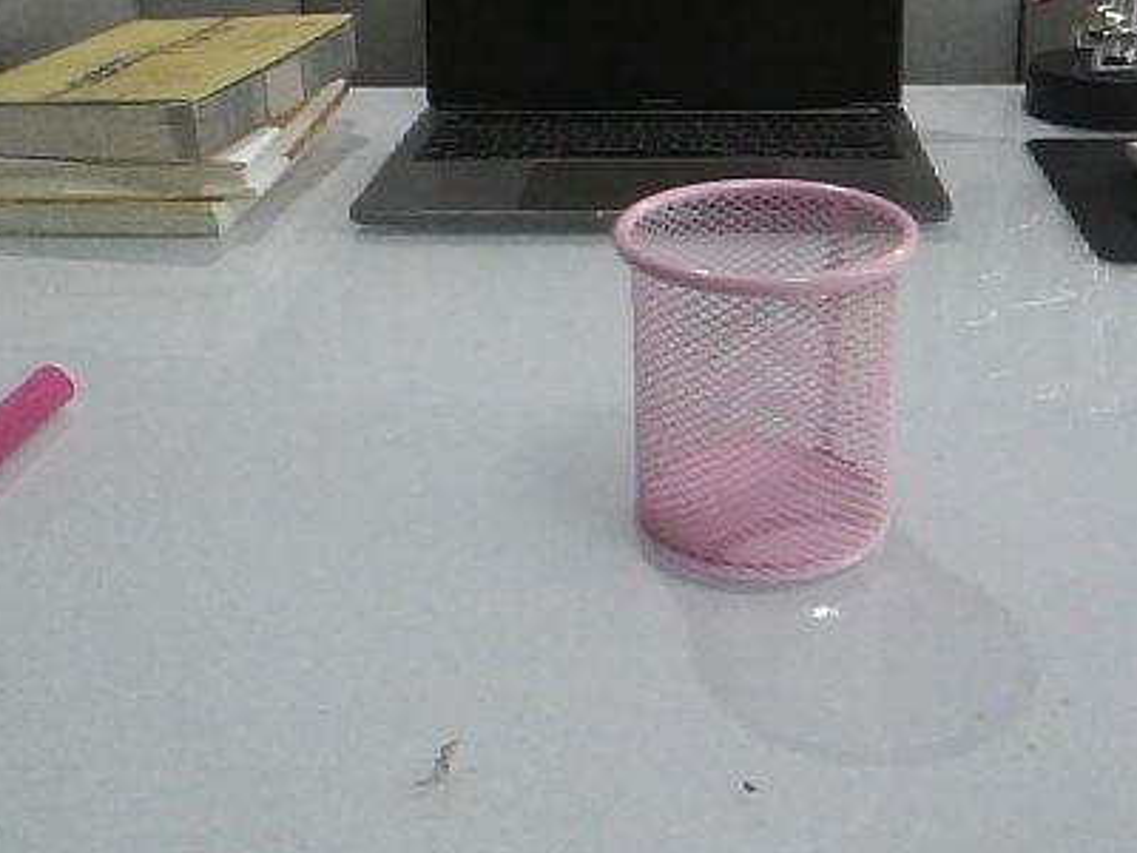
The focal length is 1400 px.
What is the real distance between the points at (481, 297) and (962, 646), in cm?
30.5
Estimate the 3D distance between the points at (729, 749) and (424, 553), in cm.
12.9
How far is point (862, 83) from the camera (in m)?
0.878
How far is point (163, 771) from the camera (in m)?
0.342
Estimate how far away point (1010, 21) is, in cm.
113.7
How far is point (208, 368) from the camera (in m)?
0.553
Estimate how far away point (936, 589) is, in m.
0.412
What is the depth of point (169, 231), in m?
0.693
